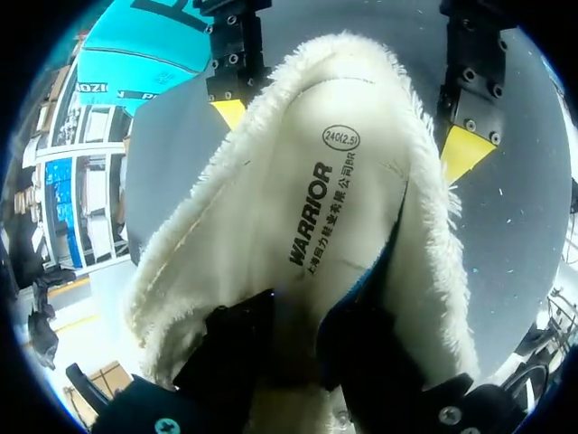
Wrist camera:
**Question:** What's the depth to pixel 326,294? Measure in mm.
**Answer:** 82

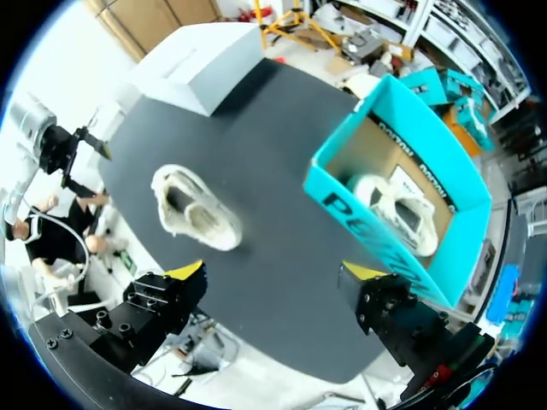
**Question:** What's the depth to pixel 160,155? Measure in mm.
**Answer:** 432

